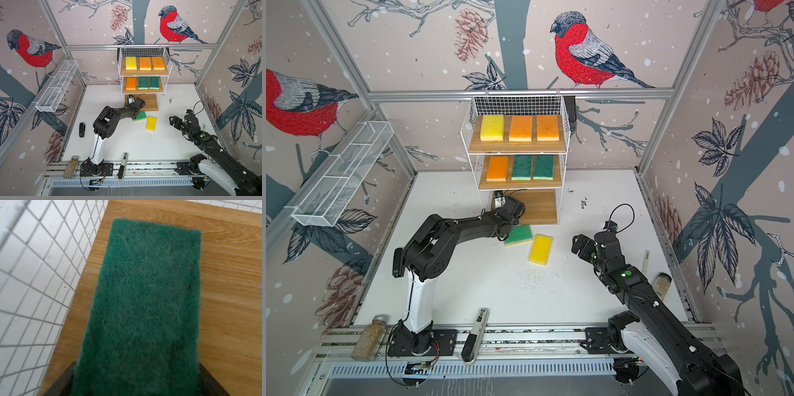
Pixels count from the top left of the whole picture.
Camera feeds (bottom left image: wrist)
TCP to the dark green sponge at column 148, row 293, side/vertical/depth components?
0.4 inches to the right, 1.4 inches up, 0.9 inches forward.
